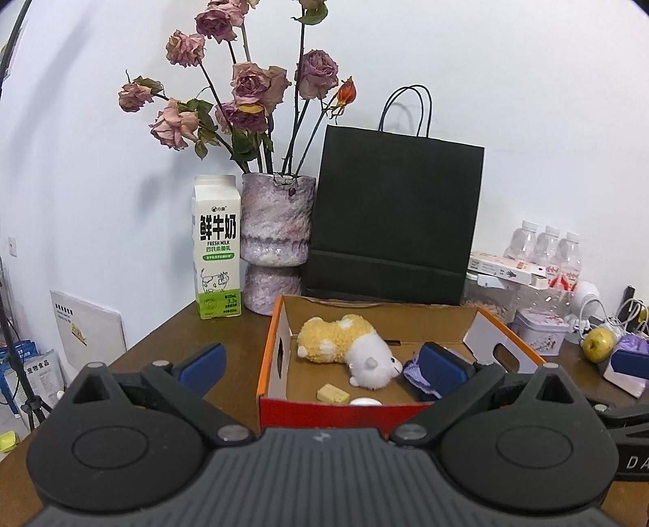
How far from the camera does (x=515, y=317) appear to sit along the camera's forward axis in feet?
1.569

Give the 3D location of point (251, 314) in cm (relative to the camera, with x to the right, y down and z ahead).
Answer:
(-12.3, 7.7, 51.0)

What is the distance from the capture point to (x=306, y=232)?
0.487 meters

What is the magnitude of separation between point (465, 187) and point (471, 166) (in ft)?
0.114

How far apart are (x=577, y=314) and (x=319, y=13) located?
705mm

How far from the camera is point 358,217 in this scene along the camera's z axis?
0.452m

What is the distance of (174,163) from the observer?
1.917 feet

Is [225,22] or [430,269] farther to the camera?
[430,269]

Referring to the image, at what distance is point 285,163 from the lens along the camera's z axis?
435 millimetres

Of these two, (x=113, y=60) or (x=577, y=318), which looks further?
(x=113, y=60)

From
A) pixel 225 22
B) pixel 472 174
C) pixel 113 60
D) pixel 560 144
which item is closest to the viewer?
pixel 225 22

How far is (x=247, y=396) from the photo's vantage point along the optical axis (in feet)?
1.022

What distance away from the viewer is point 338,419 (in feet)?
0.720

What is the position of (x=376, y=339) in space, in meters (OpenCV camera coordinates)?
(0.067, 0.086, 0.370)

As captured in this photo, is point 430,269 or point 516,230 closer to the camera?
point 430,269

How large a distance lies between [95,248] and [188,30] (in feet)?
2.071

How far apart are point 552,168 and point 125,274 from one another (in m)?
1.046

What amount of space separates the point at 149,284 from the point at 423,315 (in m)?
0.637

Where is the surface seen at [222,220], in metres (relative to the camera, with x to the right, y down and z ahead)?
(-0.154, -0.076, 0.442)

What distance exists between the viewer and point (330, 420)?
0.720 feet

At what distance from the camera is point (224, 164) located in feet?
1.872

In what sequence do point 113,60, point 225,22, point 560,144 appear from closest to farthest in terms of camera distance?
point 225,22, point 560,144, point 113,60

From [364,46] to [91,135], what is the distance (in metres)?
0.737
